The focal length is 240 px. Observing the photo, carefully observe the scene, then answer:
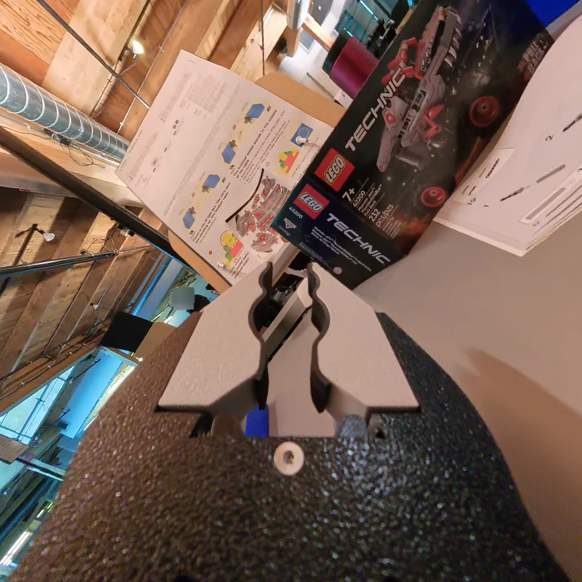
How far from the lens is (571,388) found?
10.1 cm

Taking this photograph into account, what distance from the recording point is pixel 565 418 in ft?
0.32

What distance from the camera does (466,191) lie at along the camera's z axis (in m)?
0.24

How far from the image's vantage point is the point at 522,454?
10.2 cm

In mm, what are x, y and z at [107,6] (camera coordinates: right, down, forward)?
(-1745, -2703, 2318)

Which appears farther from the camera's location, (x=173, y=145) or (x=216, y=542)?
(x=173, y=145)

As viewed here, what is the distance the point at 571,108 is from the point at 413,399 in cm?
24.4

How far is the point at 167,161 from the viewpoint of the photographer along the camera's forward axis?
464 millimetres

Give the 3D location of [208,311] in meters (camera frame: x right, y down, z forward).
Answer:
(-0.033, 0.008, 0.097)

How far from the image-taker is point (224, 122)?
41.7cm

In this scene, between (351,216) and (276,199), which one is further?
(276,199)

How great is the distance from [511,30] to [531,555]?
0.40 metres

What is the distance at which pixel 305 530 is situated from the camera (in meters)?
0.04

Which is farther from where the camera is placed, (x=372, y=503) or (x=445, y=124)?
(x=445, y=124)

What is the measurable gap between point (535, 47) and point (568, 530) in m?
0.40

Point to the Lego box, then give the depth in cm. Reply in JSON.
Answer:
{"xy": [393, 151], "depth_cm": 24.4}

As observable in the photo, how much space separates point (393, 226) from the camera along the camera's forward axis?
0.848 ft

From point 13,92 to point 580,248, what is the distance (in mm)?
2686
